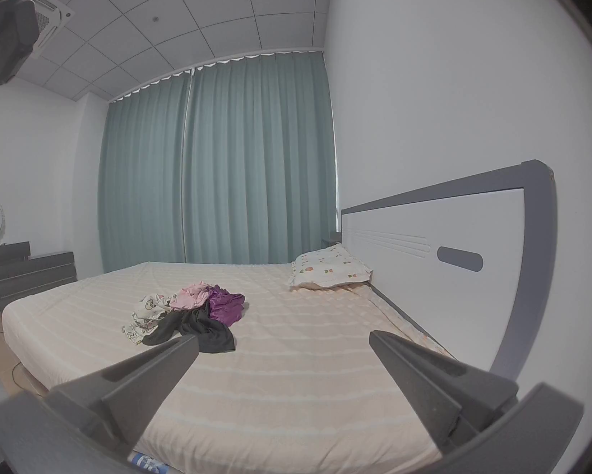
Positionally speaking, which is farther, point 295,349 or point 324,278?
point 324,278

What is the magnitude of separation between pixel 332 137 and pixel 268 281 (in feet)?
5.332

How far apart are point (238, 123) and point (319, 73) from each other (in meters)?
1.134

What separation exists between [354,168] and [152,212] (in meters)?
2.284

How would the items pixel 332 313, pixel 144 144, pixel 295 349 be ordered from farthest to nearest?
pixel 144 144 > pixel 332 313 > pixel 295 349

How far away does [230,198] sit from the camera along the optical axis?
1.893 metres

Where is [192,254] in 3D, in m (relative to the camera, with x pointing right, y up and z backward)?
(-1.192, -0.194, -1.938)

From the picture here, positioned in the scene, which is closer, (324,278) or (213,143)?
(324,278)

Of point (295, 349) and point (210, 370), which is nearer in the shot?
point (210, 370)

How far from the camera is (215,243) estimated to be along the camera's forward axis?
6.329 ft

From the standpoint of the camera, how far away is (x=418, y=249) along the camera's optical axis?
21.50 inches

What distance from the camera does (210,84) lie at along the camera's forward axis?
177.6 centimetres

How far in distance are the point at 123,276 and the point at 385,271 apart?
1.729m

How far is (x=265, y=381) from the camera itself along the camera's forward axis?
0.348 metres

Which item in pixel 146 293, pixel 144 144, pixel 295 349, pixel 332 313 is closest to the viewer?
pixel 295 349

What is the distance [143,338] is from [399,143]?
1.144 meters

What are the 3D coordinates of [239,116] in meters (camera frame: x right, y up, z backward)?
(-0.609, 1.358, -1.821)

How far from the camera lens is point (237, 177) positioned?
1.874 meters

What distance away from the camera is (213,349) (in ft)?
1.450

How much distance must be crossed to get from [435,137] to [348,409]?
701 millimetres

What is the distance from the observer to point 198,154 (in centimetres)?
184.6

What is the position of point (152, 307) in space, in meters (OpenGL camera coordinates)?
(-0.513, -0.250, -0.525)

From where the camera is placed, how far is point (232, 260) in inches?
76.41
